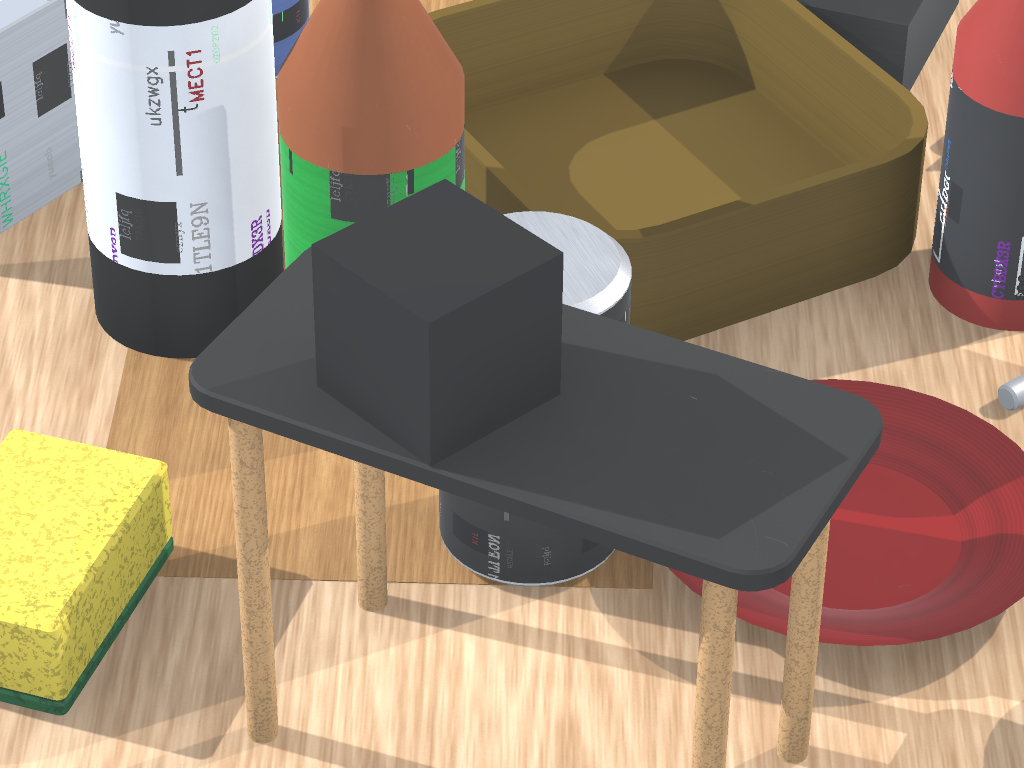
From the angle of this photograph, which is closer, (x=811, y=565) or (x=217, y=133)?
(x=811, y=565)

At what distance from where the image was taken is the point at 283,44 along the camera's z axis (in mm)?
1323

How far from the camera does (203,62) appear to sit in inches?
43.07

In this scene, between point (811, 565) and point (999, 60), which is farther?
point (999, 60)

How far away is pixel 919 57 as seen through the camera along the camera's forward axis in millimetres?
1336

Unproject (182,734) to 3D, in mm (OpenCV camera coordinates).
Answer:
(-111, 118, 1007)

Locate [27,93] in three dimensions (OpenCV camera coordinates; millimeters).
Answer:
(-197, -118, 1218)

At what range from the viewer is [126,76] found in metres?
1.097

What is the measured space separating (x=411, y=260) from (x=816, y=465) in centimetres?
13.4

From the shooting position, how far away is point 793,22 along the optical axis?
50.52 inches

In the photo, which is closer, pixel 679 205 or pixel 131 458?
pixel 131 458

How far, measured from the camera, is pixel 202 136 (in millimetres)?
1113

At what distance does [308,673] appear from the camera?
3.382 feet

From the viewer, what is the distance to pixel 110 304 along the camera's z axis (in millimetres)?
1172

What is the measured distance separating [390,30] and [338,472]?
0.173 meters

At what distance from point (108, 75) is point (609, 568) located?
25.8cm

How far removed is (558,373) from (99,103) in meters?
0.282

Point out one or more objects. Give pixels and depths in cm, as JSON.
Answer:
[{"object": "block", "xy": [438, 320], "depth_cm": 85.6}, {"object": "sponge", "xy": [72, 560], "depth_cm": 101.4}]
